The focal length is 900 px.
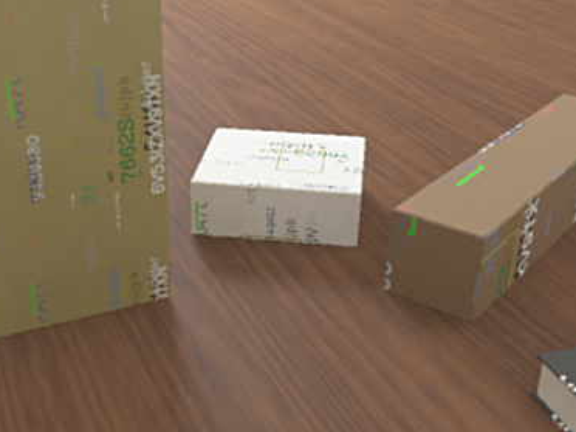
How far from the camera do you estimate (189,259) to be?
410mm

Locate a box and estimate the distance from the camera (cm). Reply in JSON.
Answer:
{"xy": [279, 188], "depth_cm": 41.6}

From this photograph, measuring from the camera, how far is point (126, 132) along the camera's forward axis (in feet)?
1.11

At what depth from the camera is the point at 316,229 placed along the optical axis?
42.3cm

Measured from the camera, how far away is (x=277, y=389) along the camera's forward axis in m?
0.33

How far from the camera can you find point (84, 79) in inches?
12.65
